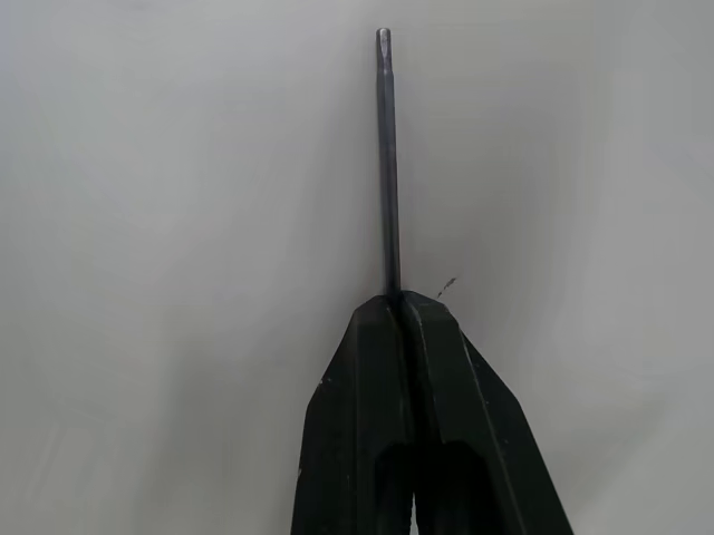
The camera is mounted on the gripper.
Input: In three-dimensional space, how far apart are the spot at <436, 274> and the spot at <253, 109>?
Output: 5 centimeters
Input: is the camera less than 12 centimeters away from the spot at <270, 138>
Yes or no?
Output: yes
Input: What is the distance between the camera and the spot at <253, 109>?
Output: 8 centimeters
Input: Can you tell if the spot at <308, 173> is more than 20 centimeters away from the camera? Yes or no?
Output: no
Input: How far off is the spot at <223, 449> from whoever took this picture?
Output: 10 centimeters
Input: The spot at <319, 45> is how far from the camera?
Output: 8 centimeters
